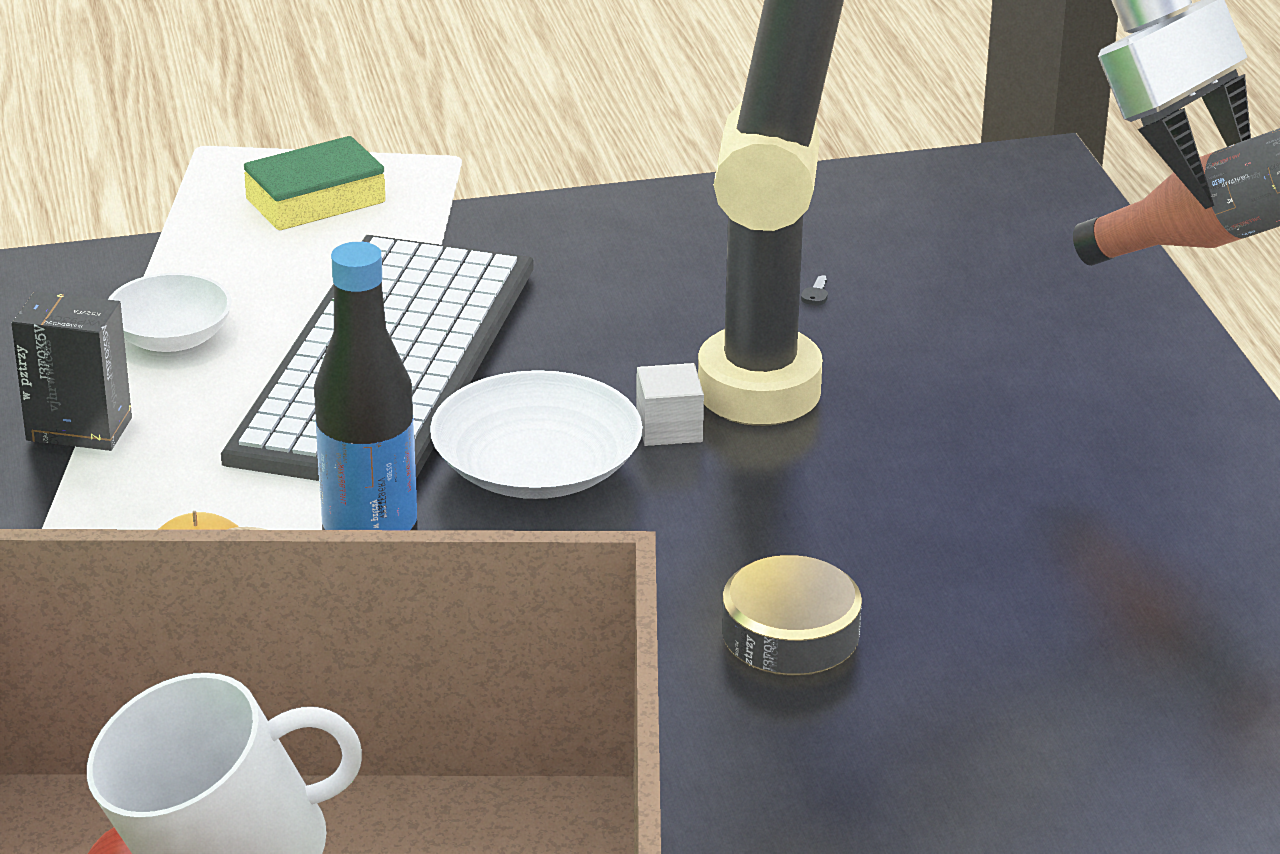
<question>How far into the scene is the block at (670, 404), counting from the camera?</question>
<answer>roughly 6.7 feet</answer>
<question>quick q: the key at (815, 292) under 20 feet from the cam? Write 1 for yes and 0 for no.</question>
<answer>1</answer>
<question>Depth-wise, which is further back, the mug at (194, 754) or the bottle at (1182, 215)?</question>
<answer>the bottle</answer>
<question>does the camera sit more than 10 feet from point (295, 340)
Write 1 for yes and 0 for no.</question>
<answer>0</answer>
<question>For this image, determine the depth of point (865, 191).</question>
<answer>roughly 7.7 feet</answer>
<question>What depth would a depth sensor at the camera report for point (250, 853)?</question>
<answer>roughly 4.9 feet</answer>
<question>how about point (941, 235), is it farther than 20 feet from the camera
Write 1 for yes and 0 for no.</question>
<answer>0</answer>
